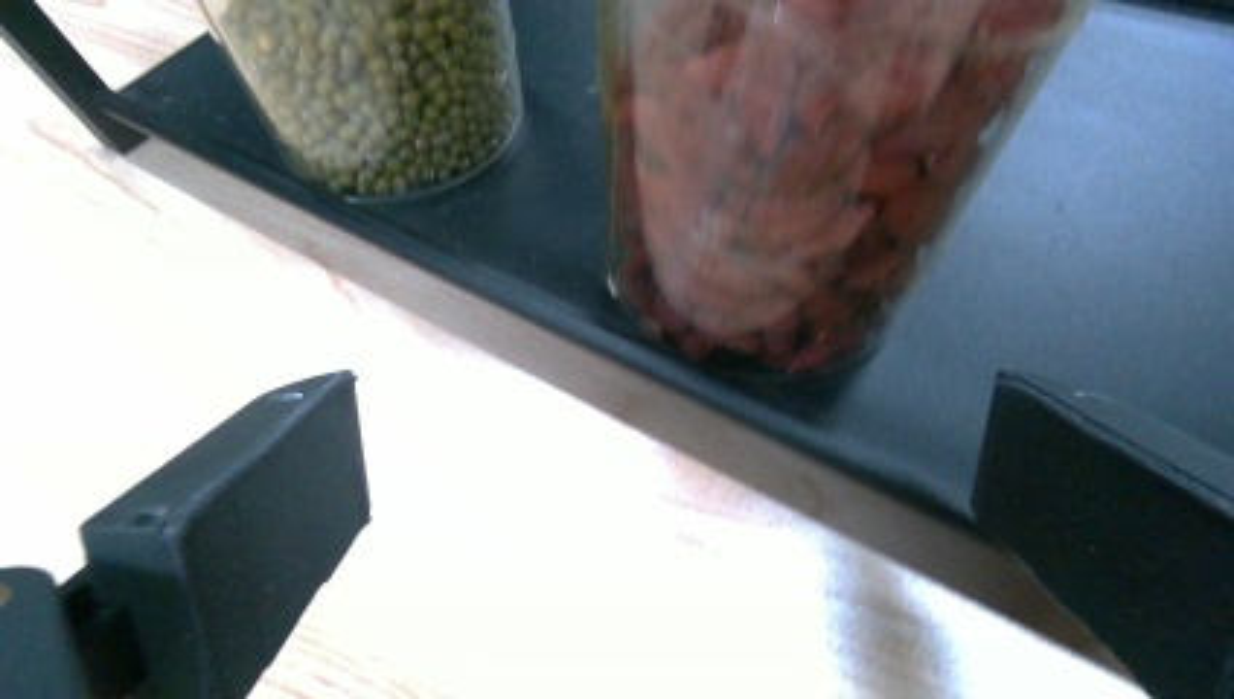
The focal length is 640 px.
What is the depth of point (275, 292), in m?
0.16
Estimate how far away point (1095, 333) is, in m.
0.13
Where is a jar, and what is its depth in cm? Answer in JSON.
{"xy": [379, 80], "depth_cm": 12.9}
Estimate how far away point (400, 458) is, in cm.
13.1
